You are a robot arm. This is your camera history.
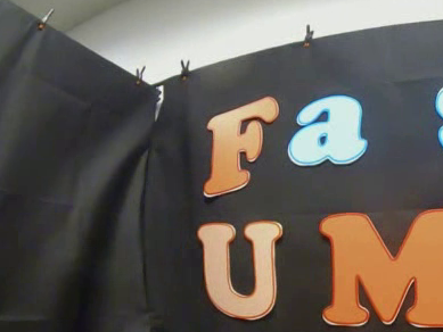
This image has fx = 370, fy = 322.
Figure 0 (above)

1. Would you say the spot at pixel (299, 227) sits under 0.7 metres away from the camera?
no
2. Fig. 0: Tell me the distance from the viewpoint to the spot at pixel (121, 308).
1.27 metres
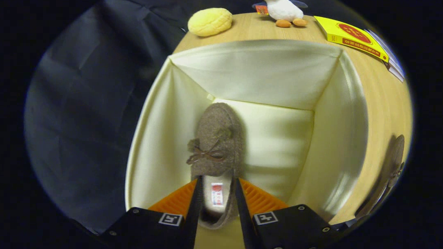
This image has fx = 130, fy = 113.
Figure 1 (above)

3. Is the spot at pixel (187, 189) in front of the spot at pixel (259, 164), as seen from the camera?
yes
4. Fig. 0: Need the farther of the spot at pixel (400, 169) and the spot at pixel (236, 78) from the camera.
the spot at pixel (236, 78)
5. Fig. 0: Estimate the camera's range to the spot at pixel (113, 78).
1.65 metres
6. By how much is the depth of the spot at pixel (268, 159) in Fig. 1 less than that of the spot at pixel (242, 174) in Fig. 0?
1.02 metres
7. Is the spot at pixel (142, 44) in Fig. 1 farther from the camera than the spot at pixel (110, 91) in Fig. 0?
no
